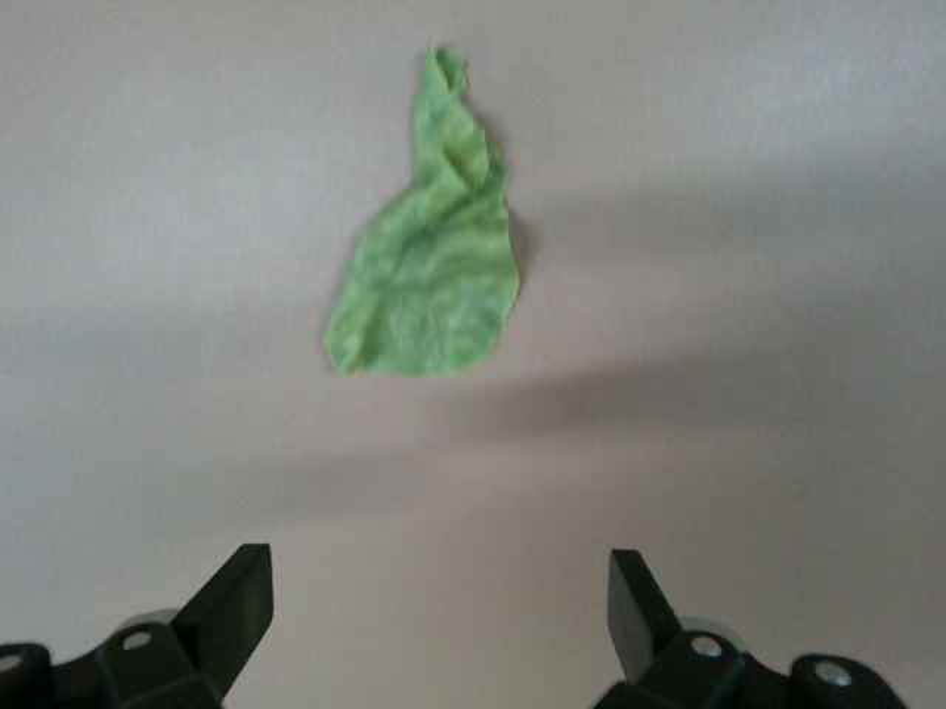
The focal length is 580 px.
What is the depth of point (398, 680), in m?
0.336
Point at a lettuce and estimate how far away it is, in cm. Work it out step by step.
Pixel: (430, 266)
Endpoints: (384, 207), (513, 255)
Apparent span = √((513 - 384)² + (255 - 207)²) = 138 px
Real span ≈ 6.2 cm
Depth = focal length · real span / apparent span = 580 · 6.2 / 138 = 26.1 cm
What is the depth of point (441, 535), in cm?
31.0
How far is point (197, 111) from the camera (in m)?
0.260
